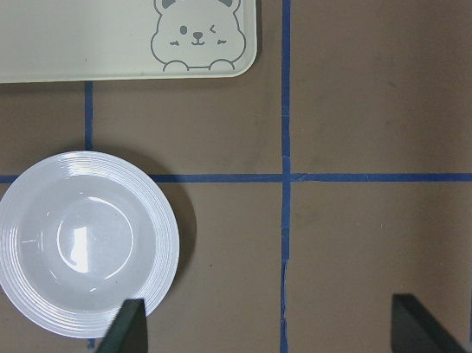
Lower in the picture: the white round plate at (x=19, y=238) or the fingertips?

the fingertips

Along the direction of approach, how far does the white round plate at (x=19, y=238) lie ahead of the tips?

roughly 31.5 cm

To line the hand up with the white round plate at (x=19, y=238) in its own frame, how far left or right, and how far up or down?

left by 27.3 cm; down by 7.2 cm

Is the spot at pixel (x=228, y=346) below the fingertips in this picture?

yes

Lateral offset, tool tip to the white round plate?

left by 27.3 cm

